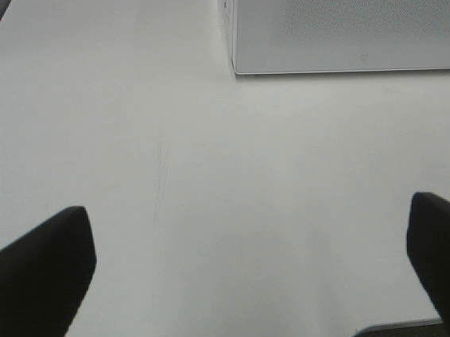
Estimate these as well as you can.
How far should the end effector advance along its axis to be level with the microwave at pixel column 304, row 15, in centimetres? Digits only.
38.7
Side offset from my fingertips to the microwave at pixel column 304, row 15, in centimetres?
right 6.8
